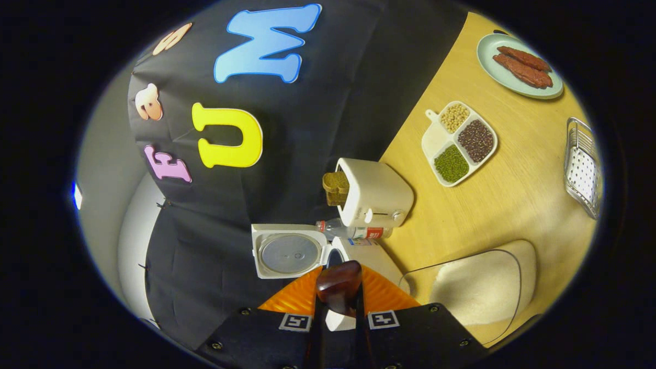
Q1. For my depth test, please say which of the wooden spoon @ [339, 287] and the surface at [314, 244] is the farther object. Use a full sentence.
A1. Of the wooden spoon @ [339, 287] and the surface at [314, 244], the one with the larger depth is the surface at [314, 244].

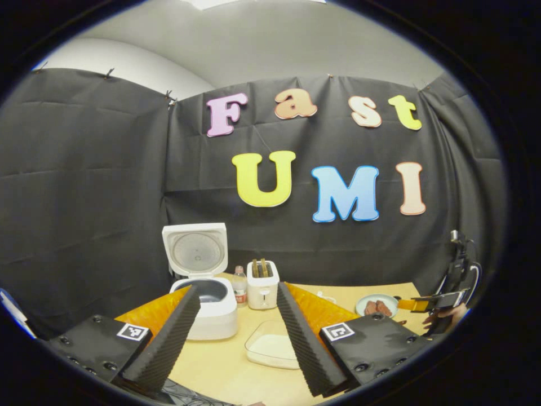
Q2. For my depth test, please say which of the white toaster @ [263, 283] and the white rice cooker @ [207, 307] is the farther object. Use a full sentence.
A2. Of the white toaster @ [263, 283] and the white rice cooker @ [207, 307], the one with the larger depth is the white toaster.

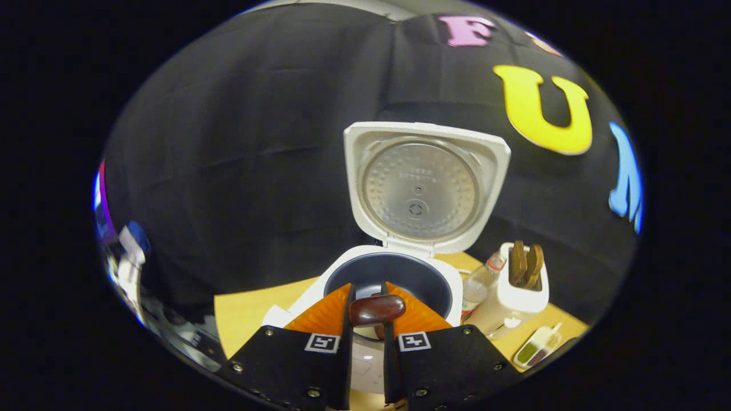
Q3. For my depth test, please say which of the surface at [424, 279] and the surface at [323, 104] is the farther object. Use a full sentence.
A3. Of the surface at [424, 279] and the surface at [323, 104], the one with the larger depth is the surface at [323, 104].

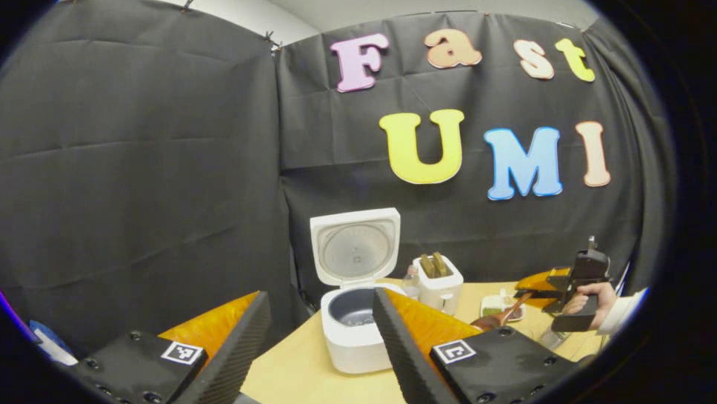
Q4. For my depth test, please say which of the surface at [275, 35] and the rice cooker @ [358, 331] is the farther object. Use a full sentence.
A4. Of the surface at [275, 35] and the rice cooker @ [358, 331], the one with the larger depth is the surface at [275, 35].

